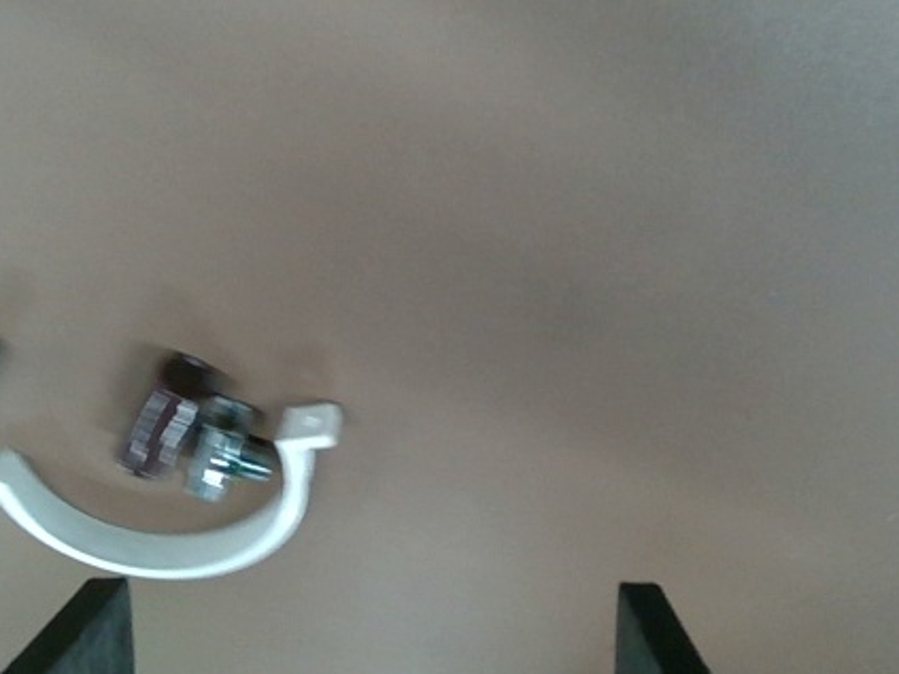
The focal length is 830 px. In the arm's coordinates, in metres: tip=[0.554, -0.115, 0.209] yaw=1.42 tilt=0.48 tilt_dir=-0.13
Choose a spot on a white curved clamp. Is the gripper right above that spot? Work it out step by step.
White curved clamp: pixel (164, 538)
Going straight down, the gripper lands at: (389, 187)
Error right in the image ~ -0.137 m
Error up in the image ~ -0.213 m
Image right, in the arm's axes = (cos(yaw), sin(yaw)) = (cos(1.42), sin(1.42)) = (0.150, 0.989)
Image up, in the arm's axes = (-sin(yaw), cos(yaw)) = (-0.989, 0.150)
Move = error right * image right + error up * image up = -0.137 * (0.150, 0.989) + (-0.213) * (-0.989, 0.150) = (0.190, -0.167) m
Goal = tip + move = (0.554, -0.115) + (0.190, -0.167) = (0.744, -0.282) m
Length of the move = sqrt(0.190**2 + (-0.167)**2) = 0.253 m
Lined up (within 0.02 m)? 0.253 >= 0.02, so no
